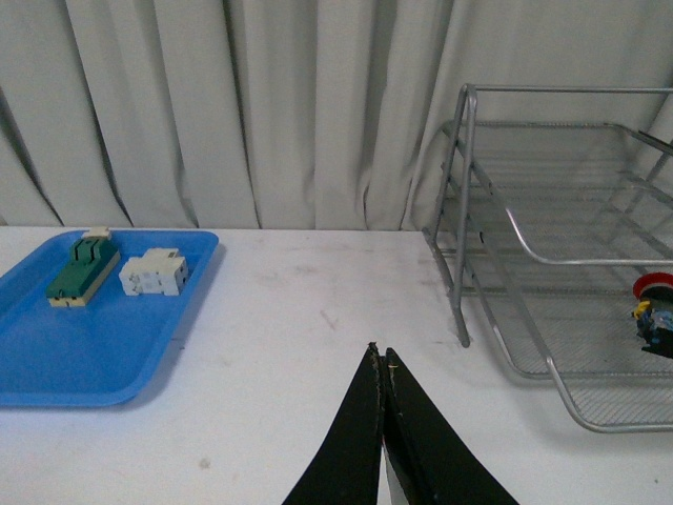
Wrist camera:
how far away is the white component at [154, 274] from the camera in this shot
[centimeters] 53.5
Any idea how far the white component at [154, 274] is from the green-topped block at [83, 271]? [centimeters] 10.1
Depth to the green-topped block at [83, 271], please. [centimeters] 54.9
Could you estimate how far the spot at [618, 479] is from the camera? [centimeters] 35.6
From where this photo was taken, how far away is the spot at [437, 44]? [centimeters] 53.7
